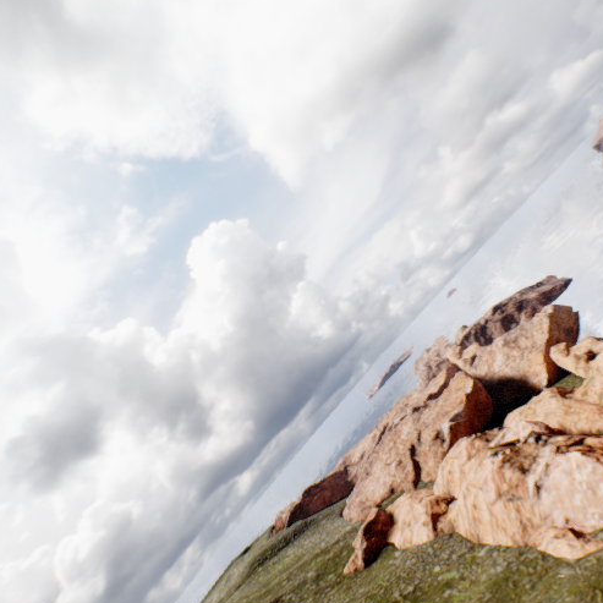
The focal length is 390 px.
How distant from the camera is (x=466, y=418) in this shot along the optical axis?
236 ft

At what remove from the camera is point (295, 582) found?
5803 cm

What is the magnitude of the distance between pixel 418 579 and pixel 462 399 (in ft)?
146

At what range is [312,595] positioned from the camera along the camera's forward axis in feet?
166

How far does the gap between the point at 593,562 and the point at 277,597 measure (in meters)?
42.8

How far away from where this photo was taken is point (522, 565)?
30.0 m

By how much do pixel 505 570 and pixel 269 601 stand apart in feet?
130

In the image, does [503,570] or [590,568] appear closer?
[590,568]

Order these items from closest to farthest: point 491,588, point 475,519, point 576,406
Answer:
1. point 491,588
2. point 475,519
3. point 576,406

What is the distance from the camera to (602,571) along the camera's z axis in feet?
79.0

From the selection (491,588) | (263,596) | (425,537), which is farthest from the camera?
(263,596)

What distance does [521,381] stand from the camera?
82352 millimetres

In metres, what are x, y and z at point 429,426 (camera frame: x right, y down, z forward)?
(25.21, 24.67, 79.63)

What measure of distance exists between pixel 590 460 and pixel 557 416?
24.0m

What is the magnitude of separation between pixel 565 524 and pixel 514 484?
4713mm

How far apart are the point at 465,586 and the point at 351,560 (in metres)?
24.4

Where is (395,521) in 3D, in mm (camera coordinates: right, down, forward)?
(13527, 31982, 58802)

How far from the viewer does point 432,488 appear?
2321 inches

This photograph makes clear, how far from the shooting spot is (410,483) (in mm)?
69534

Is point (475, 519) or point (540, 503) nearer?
point (540, 503)

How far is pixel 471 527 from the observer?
38942mm

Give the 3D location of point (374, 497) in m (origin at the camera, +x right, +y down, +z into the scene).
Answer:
(13.70, 37.06, 76.32)

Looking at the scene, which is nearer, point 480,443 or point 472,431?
point 480,443
